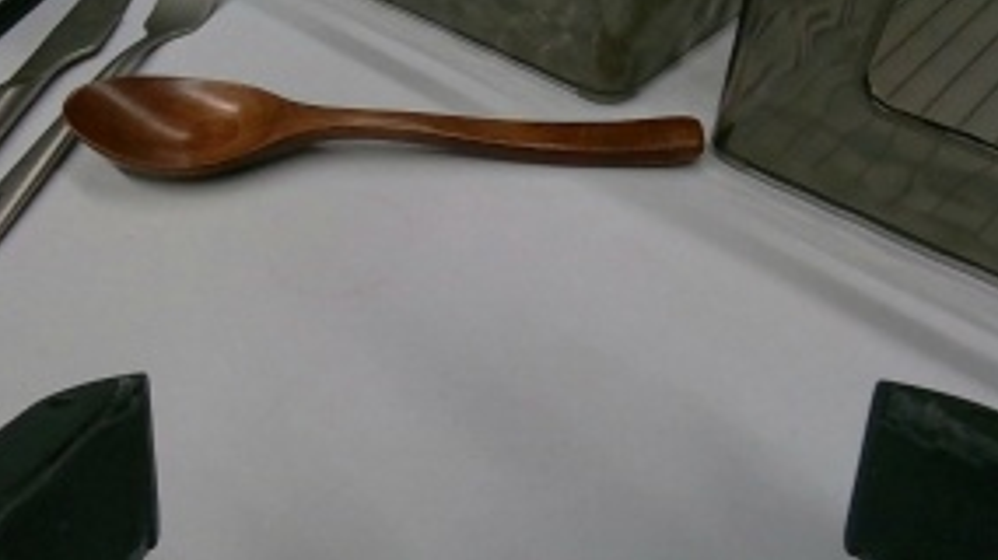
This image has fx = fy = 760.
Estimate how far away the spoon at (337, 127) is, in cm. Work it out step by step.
True size ≈ 17.6 cm
Endpoints: (71, 127), (698, 127)
Size in the image = 698 - 71 = 627 px
Depth = focal length * true size / size in the image = 760 * 17.6 / 627 = 21.3 cm
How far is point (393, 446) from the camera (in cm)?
16.1
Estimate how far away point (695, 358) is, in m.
0.168
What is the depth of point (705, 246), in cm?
18.9
